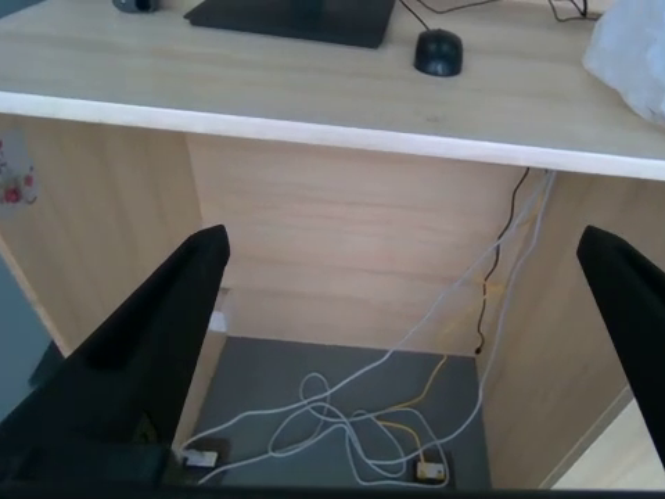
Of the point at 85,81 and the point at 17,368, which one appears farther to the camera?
the point at 17,368

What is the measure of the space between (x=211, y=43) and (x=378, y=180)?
1.610 feet

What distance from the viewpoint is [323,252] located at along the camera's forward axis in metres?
1.060

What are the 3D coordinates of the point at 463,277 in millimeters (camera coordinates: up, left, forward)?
(-69, -315, 1057)

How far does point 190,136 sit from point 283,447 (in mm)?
732

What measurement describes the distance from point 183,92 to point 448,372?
1.045 meters

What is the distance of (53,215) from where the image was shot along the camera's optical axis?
56.9 centimetres

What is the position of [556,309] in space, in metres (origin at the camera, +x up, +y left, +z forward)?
(-0.110, -0.409, 0.789)

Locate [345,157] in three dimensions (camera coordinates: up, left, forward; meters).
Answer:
(0.178, -0.030, 0.892)

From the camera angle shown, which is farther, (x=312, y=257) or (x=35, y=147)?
(x=312, y=257)

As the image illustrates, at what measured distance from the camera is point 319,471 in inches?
41.54

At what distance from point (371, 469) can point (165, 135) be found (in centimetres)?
84.5

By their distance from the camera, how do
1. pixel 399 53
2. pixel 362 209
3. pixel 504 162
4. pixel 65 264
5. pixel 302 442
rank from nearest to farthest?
pixel 504 162 → pixel 399 53 → pixel 65 264 → pixel 362 209 → pixel 302 442

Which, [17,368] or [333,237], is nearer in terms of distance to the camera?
[333,237]

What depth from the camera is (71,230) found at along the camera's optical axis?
1.983 ft

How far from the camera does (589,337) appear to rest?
26.45 inches

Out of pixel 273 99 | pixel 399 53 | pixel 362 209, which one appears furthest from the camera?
pixel 362 209

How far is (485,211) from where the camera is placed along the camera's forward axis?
933mm

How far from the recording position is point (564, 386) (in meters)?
0.738

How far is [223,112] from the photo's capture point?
1.174 ft

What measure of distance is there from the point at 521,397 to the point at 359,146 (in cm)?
77.8

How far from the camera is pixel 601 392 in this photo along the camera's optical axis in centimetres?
63.0

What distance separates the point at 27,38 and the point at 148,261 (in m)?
0.410
